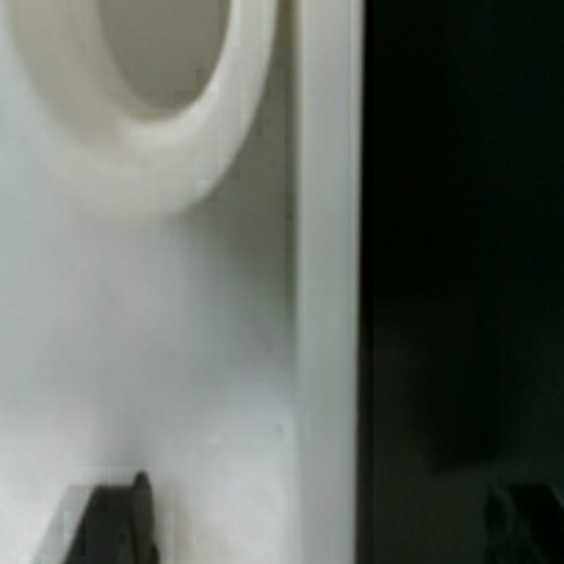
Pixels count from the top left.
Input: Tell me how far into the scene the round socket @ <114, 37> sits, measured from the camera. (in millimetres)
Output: 72 millimeters
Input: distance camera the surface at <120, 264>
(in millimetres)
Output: 77 millimeters
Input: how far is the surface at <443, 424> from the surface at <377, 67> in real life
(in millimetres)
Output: 44 millimeters
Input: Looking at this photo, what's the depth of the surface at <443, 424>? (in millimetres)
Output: 91 millimeters
